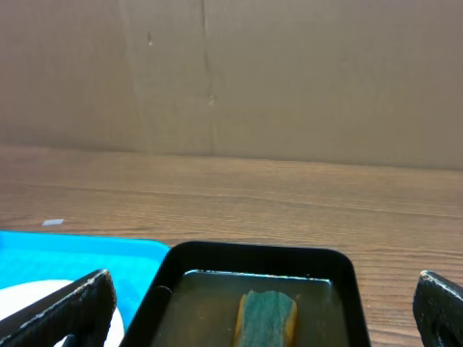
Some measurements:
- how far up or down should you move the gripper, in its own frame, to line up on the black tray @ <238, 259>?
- 15.2 cm down.
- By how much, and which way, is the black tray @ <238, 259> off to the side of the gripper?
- 2.7 cm left.
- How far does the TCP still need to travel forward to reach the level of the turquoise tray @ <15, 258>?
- Approx. 21.1 cm.
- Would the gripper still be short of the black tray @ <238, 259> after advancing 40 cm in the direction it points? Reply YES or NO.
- NO.
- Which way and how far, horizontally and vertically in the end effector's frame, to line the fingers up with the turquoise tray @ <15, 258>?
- 28.7 cm left; 16.9 cm down.
